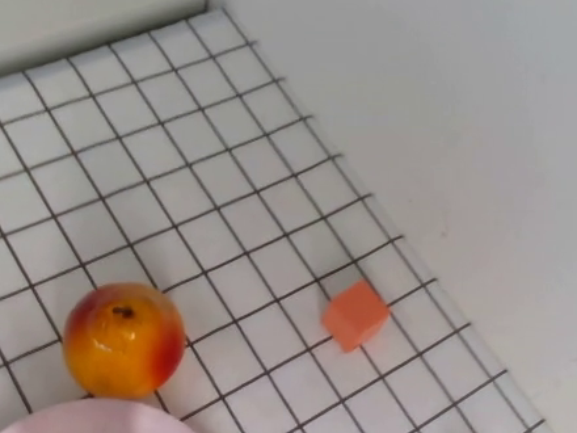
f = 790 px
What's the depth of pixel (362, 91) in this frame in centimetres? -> 66.2cm
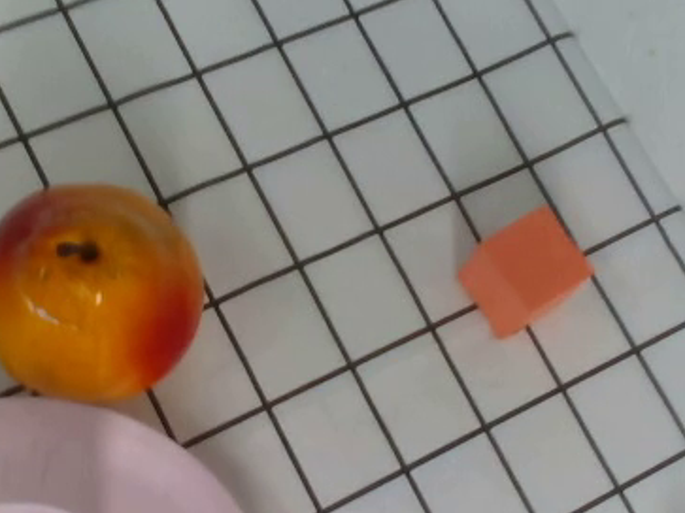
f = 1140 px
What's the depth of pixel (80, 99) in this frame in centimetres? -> 51.3cm
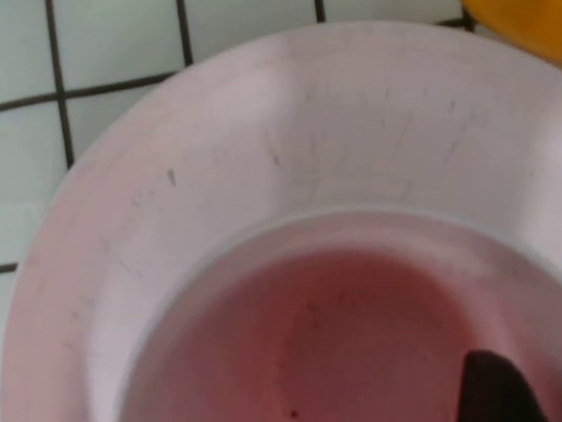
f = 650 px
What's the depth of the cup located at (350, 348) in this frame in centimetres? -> 20.4cm
